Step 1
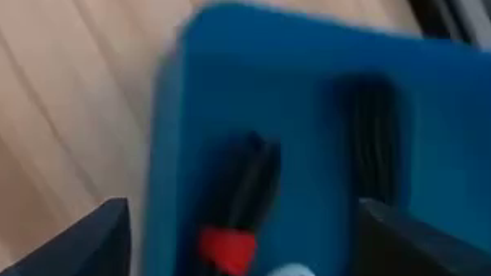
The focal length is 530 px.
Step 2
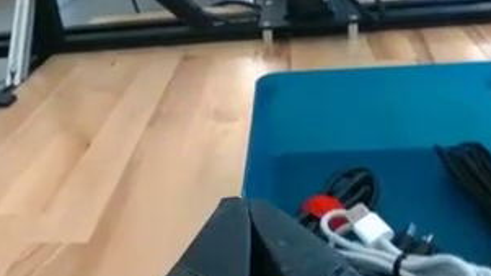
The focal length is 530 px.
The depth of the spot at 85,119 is 526 mm.
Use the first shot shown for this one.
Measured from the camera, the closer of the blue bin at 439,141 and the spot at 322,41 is the spot at 322,41.
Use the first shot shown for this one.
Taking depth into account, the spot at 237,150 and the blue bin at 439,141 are 120 mm apart.
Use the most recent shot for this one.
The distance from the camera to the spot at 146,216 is 377 mm.
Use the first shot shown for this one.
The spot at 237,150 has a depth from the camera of 282 mm.
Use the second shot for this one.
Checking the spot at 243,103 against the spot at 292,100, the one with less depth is the spot at 292,100.
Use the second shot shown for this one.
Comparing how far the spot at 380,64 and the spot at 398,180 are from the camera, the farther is the spot at 380,64.
